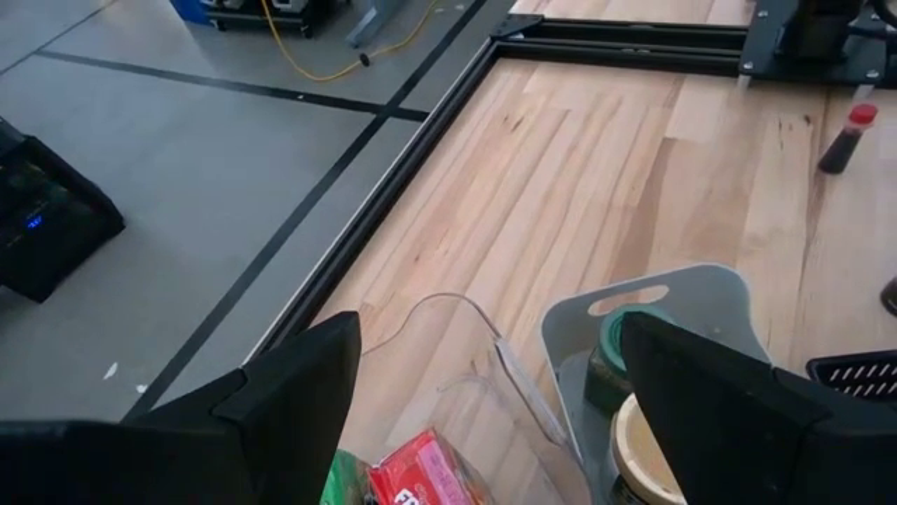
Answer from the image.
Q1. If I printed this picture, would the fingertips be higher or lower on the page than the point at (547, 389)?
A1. higher

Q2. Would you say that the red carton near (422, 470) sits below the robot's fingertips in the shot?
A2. yes

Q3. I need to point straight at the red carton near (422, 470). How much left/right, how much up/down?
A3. left by 25 millimetres, down by 120 millimetres

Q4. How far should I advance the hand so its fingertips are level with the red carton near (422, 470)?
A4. approximately 77 millimetres

